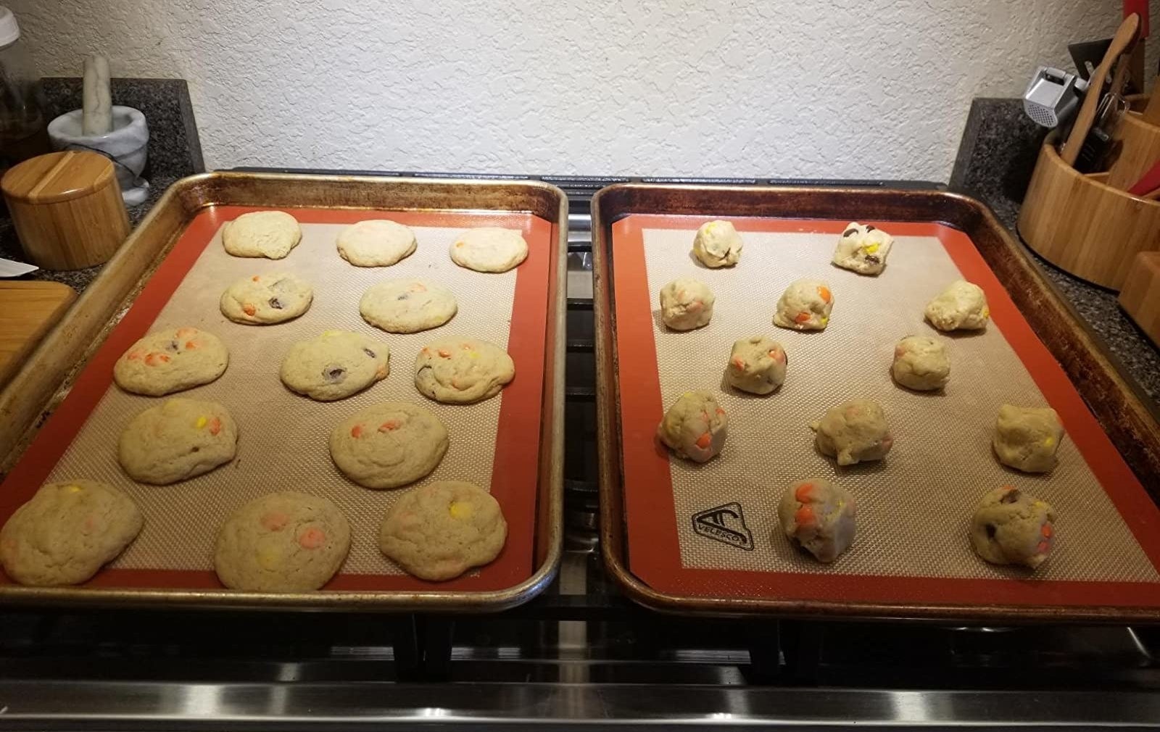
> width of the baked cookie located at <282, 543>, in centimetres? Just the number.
8.5
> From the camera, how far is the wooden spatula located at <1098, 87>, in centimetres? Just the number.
86.6
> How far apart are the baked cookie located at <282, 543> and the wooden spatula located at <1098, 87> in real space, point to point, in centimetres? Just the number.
71.2
